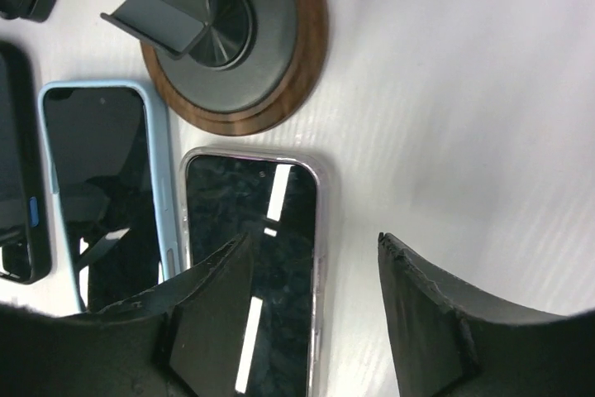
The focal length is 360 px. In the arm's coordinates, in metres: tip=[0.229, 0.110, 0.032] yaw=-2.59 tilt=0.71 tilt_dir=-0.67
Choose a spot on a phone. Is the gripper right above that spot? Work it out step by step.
Phone: at (10, 239)
Spot straight below the gripper: (329, 223)
Gap right in the picture ≈ -0.214 m
Gap up in the picture ≈ -0.027 m
Picture right, in the arm's axes = (cos(yaw), sin(yaw)) = (cos(-2.59), sin(-2.59)) = (-0.852, -0.524)
Picture up, in the arm's axes = (-sin(yaw), cos(yaw)) = (0.524, -0.852)
Move = gap right × picture right + gap up × picture up = -0.214 × (-0.852, -0.524) + (-0.027) × (0.524, -0.852) = (0.168, 0.135) m
Target = tip + move = (0.229, 0.110) + (0.168, 0.135) = (0.397, 0.245) m
Distance to move = √(0.168² + 0.135²) = 0.216 m
Lined up (within 0.02 m)? 0.216 ≥ 0.02, so no
